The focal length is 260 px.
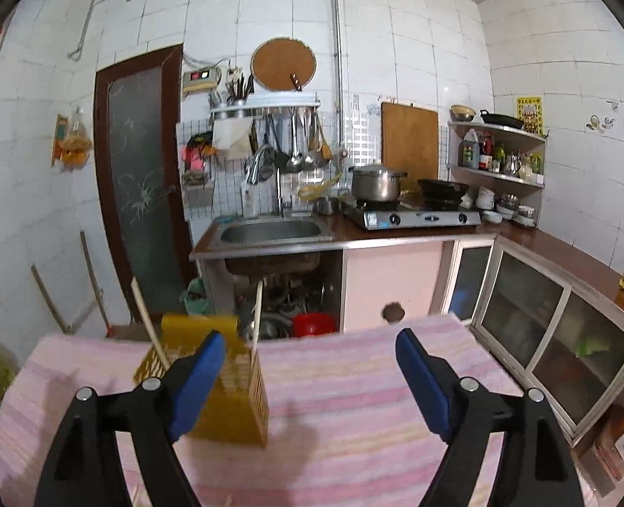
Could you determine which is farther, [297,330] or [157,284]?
[157,284]

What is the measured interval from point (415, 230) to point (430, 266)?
235 mm

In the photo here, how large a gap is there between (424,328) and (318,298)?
101.8 centimetres

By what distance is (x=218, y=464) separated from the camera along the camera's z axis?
0.785ft

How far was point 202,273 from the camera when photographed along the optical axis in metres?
0.974

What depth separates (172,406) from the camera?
6.3 cm

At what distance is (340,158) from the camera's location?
1.411 m

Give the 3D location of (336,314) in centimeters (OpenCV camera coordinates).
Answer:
(11.8, 29.5, 124.2)

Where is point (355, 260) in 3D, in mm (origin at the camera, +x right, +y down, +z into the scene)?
(185, 28, 1101)

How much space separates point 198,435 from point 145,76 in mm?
1777

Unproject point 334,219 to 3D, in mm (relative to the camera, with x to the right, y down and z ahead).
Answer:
(117, -174, 1332)

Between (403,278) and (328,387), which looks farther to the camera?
(403,278)

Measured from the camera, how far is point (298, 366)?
41.3cm

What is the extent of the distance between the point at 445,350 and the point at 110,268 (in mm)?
1971

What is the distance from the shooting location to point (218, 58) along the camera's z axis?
1107 mm

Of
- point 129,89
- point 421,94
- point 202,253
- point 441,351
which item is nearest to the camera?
point 441,351

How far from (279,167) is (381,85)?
0.844 m

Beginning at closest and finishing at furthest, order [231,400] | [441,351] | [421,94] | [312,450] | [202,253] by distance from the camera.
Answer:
[231,400] < [312,450] < [441,351] < [202,253] < [421,94]

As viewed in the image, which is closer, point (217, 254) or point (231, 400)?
point (231, 400)

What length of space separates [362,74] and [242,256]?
1279 millimetres

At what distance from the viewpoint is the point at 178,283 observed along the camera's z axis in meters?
1.586

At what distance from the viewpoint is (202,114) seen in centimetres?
122.2

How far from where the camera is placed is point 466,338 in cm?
44.0
